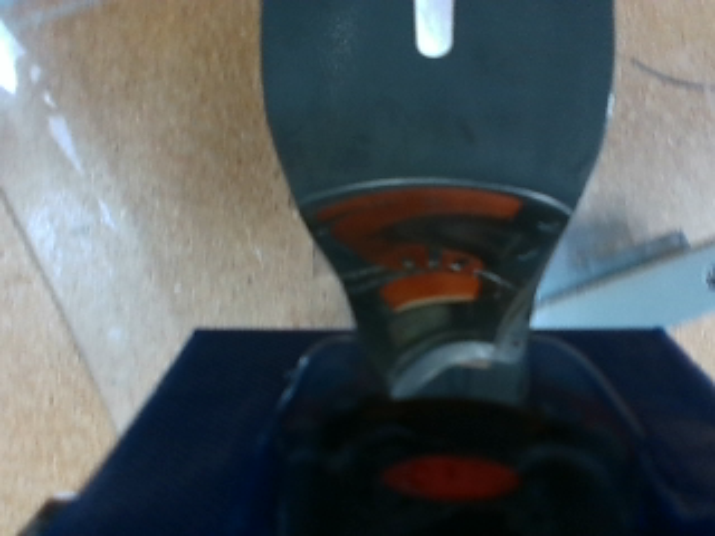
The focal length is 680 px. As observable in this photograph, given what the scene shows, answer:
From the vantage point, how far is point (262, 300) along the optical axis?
262 mm

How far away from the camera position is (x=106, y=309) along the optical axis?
256 millimetres

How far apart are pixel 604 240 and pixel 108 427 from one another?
0.681 ft

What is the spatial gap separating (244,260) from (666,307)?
14.8 cm

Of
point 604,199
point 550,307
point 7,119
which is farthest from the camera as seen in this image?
point 604,199

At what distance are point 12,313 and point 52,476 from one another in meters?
0.065

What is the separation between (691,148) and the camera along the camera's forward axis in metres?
0.273

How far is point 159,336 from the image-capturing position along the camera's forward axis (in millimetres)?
260

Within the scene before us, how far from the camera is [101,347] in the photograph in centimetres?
25.8

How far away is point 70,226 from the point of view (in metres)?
0.249

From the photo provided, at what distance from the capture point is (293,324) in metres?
0.266

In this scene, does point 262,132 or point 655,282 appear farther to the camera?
point 262,132

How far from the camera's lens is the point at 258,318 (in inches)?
10.36

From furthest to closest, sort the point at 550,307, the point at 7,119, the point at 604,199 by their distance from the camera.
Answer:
the point at 604,199 → the point at 7,119 → the point at 550,307

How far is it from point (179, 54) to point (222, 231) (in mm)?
64

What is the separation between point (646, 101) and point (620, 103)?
0.43 inches

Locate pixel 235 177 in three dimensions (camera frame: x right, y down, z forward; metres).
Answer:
(-0.049, -0.033, 0.252)

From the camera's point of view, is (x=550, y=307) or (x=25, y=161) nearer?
(x=550, y=307)

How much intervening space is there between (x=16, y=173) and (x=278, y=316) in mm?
105

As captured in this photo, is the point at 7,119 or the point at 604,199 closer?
the point at 7,119

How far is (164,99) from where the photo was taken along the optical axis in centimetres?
24.4

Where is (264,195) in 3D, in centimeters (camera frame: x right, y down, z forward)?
(-3.9, -2.7, 25.5)

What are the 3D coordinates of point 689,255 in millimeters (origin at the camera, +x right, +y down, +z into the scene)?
(100, -3, 216)
